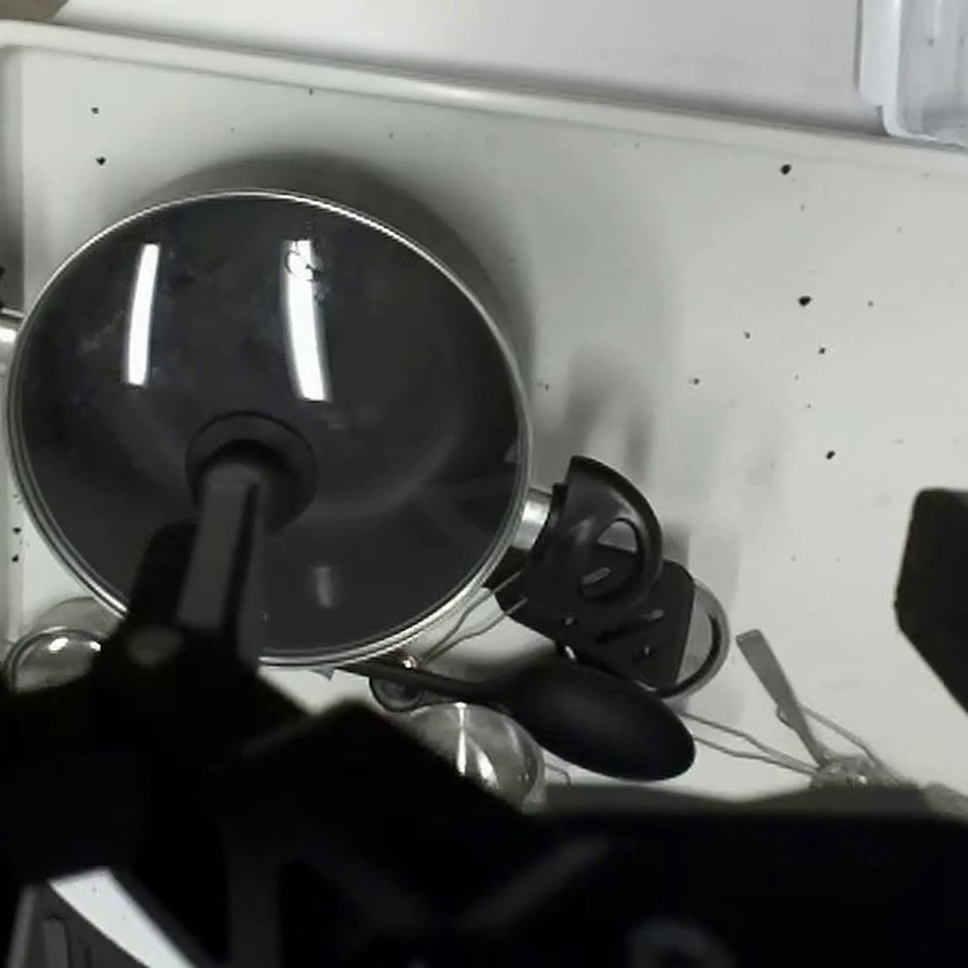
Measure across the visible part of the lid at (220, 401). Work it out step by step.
Real span ≈ 24.6 cm
Opposite edges: (24, 325), (516, 517)
Apparent span = √((516 − 24)² + (517 − 325)²) = 528 px
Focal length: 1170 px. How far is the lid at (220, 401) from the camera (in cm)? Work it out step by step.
Distance = focal length × real span / apparent span = 1170 × 24.6 / 528 = 54.5 cm
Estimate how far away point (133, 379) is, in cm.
54.4
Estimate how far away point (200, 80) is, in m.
0.584
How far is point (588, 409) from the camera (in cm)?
64.6
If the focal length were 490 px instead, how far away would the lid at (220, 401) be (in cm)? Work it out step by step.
Distance = focal length × real span / apparent span = 490 × 24.6 / 528 = 22.8 cm
